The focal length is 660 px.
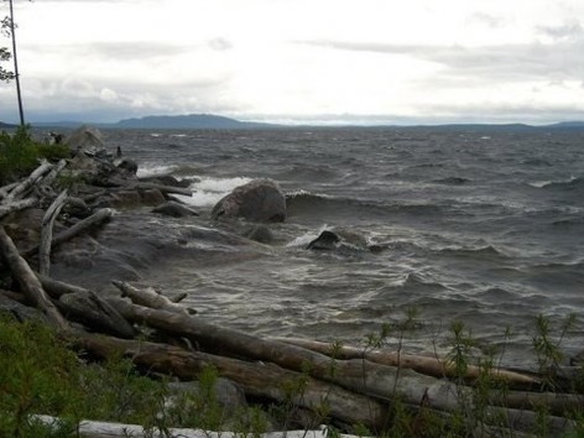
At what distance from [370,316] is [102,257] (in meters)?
5.97

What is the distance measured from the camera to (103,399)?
16.9 ft

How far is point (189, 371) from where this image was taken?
7.50 metres

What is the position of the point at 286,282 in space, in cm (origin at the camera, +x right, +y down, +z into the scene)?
(-13, 144, 1498)

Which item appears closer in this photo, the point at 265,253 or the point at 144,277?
the point at 144,277

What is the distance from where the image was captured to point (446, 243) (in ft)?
70.6

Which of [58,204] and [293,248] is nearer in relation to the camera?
[58,204]

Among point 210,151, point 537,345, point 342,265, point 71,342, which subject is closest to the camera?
point 537,345

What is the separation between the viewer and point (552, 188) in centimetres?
3972

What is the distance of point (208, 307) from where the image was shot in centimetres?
1263

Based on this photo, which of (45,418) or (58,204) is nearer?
(45,418)

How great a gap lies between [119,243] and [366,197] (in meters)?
19.1

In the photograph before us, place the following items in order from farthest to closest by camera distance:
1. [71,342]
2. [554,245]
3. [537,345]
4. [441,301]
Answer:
[554,245] → [441,301] → [71,342] → [537,345]

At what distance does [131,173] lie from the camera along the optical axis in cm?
3033

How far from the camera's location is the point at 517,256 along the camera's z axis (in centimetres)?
1955

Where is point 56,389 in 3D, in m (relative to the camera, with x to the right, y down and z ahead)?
(-1.84, 1.33, 5.18)

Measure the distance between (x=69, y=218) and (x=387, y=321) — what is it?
28.6ft

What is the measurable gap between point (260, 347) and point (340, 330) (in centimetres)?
394

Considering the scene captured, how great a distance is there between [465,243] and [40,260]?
1378cm

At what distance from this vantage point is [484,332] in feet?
39.5

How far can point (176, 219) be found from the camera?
2061 centimetres

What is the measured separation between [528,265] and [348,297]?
22.4ft

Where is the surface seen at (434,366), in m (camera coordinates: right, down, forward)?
(1.58, 1.63, 7.33)
